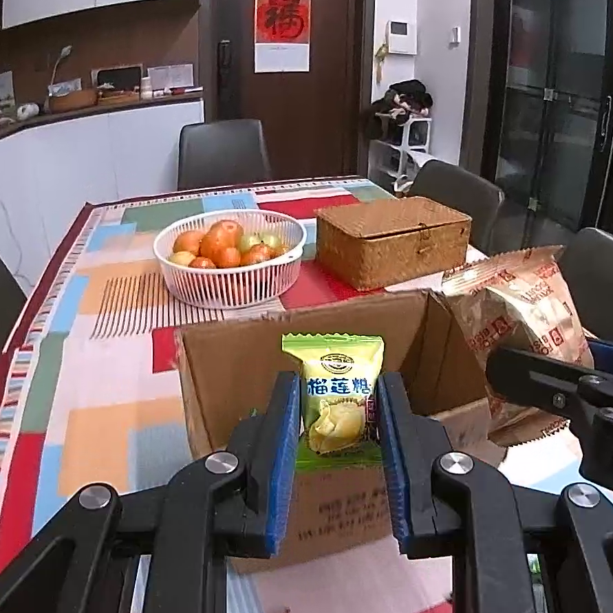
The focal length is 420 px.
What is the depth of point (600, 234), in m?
0.69
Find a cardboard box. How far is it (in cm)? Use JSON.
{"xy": [230, 363], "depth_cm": 34.1}
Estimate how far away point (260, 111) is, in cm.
236.1
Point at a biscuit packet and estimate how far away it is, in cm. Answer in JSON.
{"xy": [340, 367], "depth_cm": 12.2}
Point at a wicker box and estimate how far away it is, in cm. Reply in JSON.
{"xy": [394, 239], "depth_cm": 66.6}
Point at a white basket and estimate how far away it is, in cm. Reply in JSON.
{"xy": [245, 285], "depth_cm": 60.5}
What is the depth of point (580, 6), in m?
1.21
